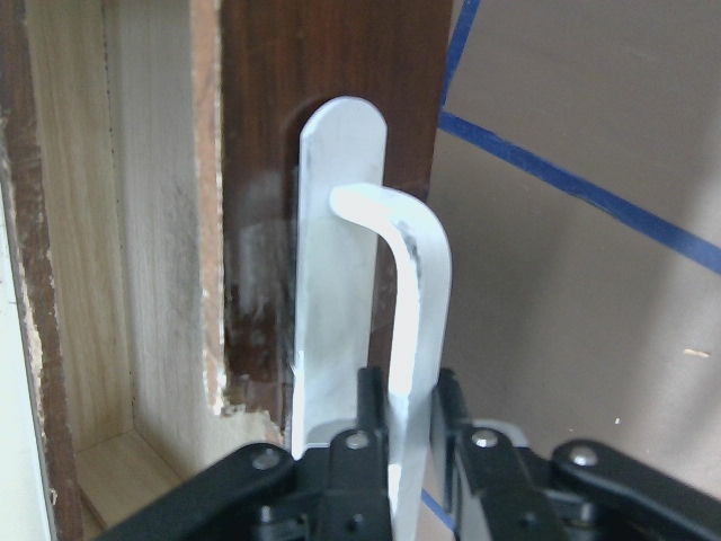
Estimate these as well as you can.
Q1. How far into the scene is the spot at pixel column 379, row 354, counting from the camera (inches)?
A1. Approximately 6.3 inches.

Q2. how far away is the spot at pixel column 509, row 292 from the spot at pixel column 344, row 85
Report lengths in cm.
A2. Best guess: 19.4 centimeters.

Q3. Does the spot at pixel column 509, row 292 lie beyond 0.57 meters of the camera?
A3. no

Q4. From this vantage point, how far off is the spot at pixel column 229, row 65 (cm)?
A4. That's 10.5 centimeters.

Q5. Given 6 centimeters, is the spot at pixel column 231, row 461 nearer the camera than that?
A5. no

